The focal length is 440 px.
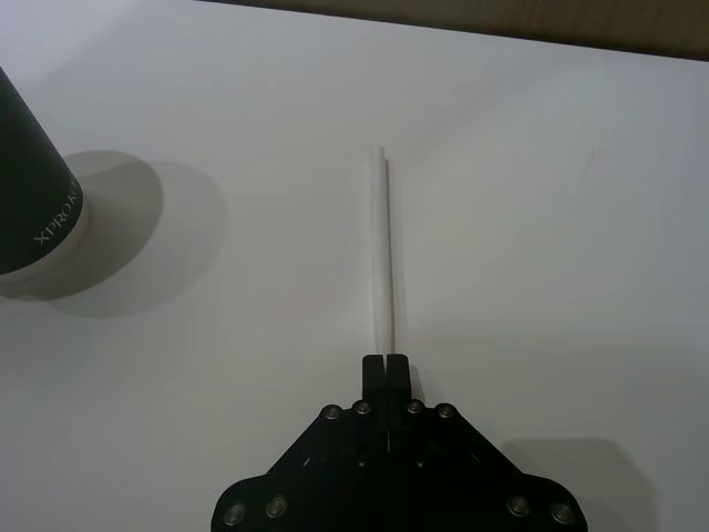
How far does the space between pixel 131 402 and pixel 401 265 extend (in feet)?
0.42

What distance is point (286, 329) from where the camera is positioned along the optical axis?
190 millimetres

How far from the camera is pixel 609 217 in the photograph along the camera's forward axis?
0.21 m

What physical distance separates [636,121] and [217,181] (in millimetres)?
236

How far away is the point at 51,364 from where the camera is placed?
186 mm

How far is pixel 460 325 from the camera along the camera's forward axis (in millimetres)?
189

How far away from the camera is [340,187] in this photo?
0.23 m

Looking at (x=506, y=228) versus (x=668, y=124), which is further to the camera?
(x=668, y=124)

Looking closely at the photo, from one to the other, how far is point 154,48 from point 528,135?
0.832 feet

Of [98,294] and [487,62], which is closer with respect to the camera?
[98,294]

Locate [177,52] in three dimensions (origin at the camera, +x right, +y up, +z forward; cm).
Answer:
(-12.1, 14.5, 29.3)

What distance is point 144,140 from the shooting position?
0.25 meters

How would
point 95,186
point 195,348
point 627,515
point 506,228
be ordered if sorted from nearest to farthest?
point 627,515 < point 195,348 < point 506,228 < point 95,186

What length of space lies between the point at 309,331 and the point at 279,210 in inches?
2.72

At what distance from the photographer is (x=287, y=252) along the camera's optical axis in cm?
21.0

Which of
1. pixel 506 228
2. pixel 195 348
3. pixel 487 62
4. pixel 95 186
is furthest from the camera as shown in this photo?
pixel 487 62

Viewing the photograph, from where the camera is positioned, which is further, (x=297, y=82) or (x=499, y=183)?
(x=297, y=82)

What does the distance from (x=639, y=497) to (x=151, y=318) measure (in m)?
0.21

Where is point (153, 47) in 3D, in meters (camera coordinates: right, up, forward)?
(-0.140, 0.151, 0.297)

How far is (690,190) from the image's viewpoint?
22.1cm

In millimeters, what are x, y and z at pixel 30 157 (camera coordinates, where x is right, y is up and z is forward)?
(-131, 43, 173)

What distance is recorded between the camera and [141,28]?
12.15 inches

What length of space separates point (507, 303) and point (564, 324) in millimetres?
25
